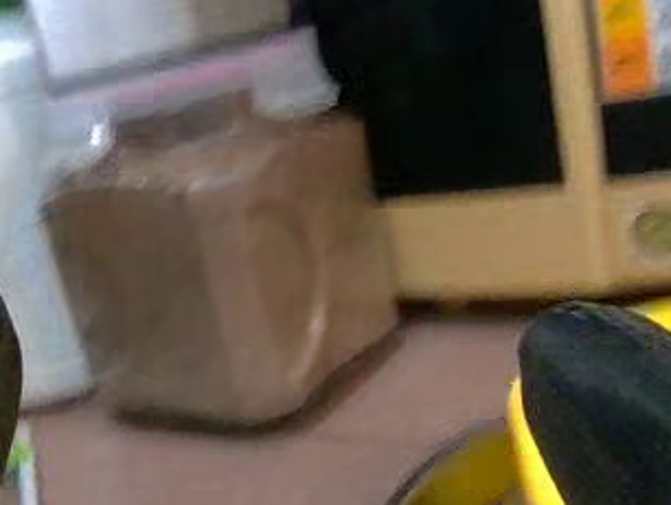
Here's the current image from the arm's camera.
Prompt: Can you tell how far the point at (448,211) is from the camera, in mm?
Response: 389

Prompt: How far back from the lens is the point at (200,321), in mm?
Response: 333

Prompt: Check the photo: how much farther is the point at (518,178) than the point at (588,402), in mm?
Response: 278

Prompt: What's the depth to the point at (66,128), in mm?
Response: 340

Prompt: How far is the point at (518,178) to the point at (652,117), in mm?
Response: 55

